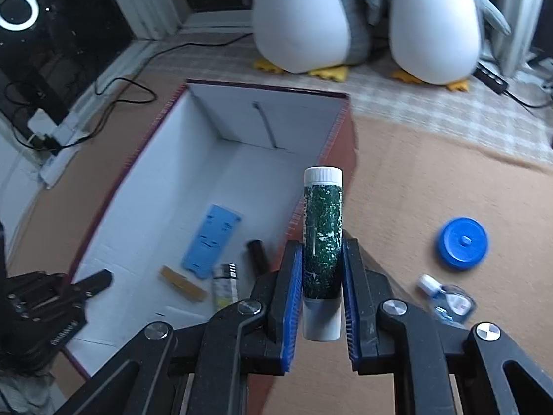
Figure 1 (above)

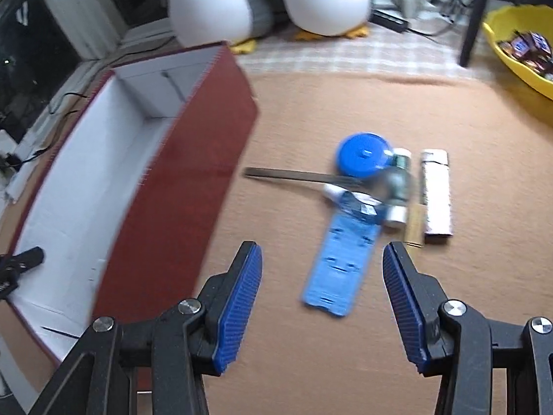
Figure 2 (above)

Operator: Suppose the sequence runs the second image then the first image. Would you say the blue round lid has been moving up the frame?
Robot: No.
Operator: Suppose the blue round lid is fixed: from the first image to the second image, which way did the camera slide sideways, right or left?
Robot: Right.
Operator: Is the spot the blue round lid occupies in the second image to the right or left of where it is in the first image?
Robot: Left.
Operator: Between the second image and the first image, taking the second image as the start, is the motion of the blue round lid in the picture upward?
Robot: No.
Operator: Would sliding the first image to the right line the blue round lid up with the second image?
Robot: No.
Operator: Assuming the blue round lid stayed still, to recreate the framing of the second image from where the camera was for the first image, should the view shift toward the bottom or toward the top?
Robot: Toward the bottom.
